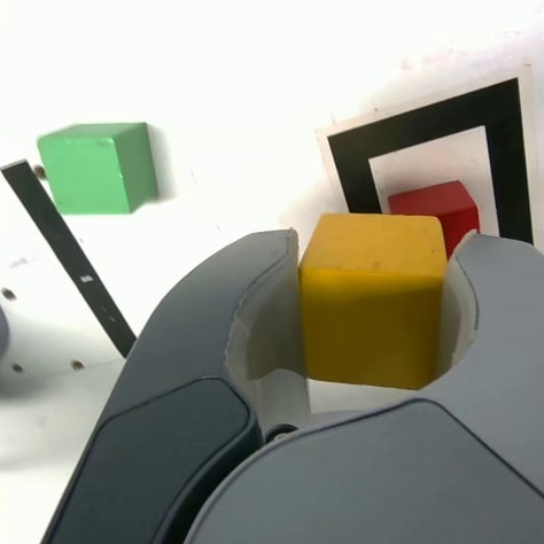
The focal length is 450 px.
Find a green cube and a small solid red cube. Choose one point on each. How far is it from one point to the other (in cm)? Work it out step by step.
Green cube: pixel (99, 165), depth: about 21.7 cm
Small solid red cube: pixel (448, 201), depth: about 22.5 cm
Gap across the image: about 17.3 cm
Depth gap = 22.5 - 21.7 = 0.8 cm
Straight-line distance = sqrt(gap across the image^2 + depth gap^2) = sqrt(17.3^2 + 0.8^2) = 17.3 cm
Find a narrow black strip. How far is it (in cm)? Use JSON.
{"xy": [20, 175], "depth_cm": 26.5}
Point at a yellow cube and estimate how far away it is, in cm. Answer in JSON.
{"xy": [387, 347], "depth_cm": 12.1}
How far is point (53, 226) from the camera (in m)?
0.280
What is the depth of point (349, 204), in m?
0.257
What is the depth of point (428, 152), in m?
0.239
